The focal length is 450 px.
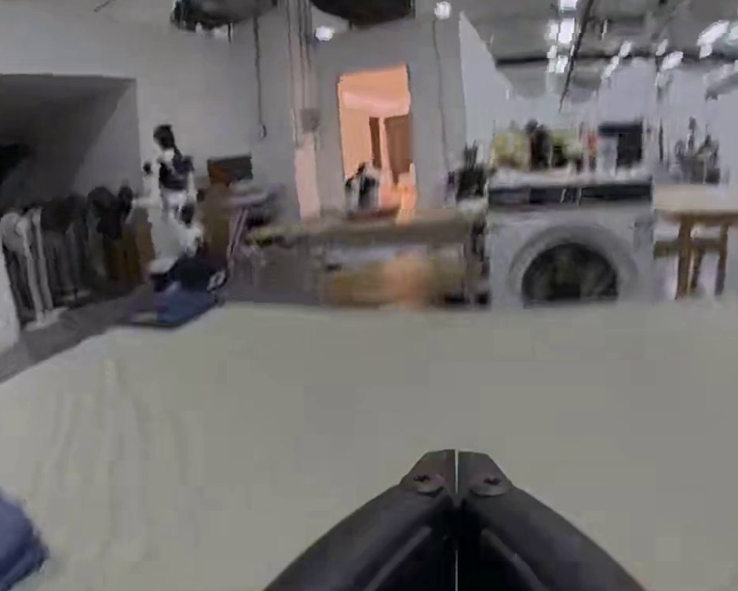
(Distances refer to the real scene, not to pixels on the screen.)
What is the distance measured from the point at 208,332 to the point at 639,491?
1055mm

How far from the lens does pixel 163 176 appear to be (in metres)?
3.721

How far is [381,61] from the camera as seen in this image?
609.0 cm

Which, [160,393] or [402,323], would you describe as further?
[402,323]

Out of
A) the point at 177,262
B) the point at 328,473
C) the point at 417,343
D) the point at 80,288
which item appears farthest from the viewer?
the point at 80,288

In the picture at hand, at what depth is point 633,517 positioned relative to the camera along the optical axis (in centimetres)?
38.4

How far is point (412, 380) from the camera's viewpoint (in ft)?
2.595

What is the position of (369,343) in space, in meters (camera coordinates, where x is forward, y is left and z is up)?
(0.999, 0.000, -0.106)

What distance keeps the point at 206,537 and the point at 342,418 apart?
29.6 cm

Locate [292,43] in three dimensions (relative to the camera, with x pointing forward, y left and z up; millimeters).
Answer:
(5840, 1255, 3619)

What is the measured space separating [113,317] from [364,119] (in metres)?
4.590

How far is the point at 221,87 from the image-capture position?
572.6 centimetres

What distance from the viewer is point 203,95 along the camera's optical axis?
5452mm

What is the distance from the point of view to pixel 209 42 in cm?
541.5

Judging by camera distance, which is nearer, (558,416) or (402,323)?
(558,416)

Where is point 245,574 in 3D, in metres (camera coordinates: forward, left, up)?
(0.406, 0.140, -0.290)

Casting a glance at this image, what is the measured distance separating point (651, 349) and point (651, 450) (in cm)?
33.3

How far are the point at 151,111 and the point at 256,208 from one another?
1.920 metres

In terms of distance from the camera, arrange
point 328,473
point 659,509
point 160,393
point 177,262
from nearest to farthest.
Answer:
point 659,509
point 328,473
point 160,393
point 177,262

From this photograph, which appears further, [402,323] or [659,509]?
[402,323]

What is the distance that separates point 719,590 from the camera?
0.258 metres

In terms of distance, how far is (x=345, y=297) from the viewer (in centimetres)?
187.8

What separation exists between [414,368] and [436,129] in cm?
593.0
